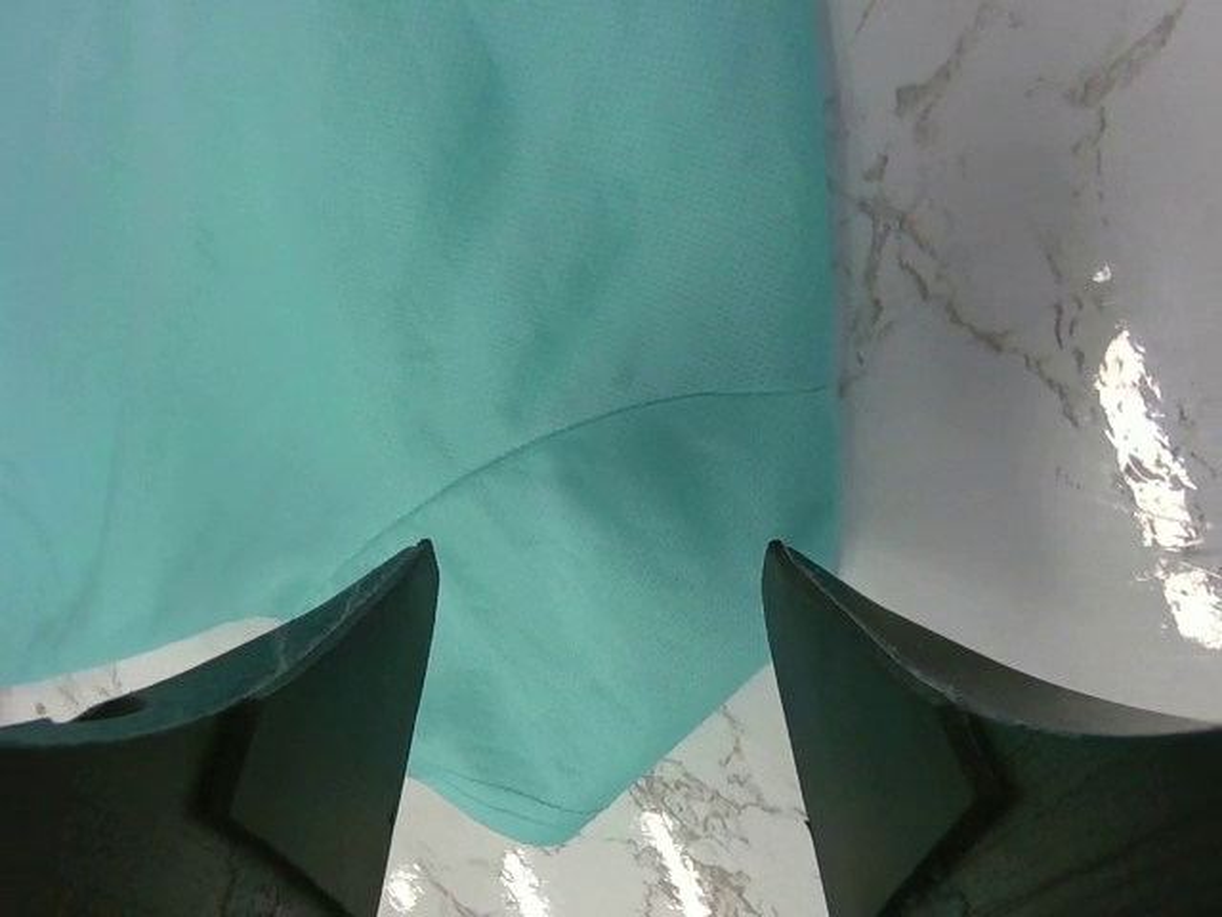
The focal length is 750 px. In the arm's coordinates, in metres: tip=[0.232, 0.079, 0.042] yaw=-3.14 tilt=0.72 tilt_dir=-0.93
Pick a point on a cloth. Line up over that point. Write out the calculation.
Cloth: at (371, 277)
Where the gripper would land: (662, 510)
Error right in the image ~ -0.082 m
Error up in the image ~ 0.052 m
Image right, in the arm's axes = (cos(yaw), sin(yaw)) = (cos(-3.14), sin(-3.14)) = (-1.000, -0.002)
Image up, in the arm's axes = (-sin(yaw), cos(yaw)) = (0.002, -1.000)
Move = error right * image right + error up * image up = -0.082 * (-1.000, -0.002) + 0.052 * (0.002, -1.000) = (0.082, -0.052) m
Goal = tip + move = (0.232, 0.079) + (0.082, -0.052) = (0.314, 0.027) m
Length of the move = sqrt(0.082**2 + (-0.052)**2) = 0.097 m
Lined up already (within 0.02 m)? 0.097 >= 0.02, so no
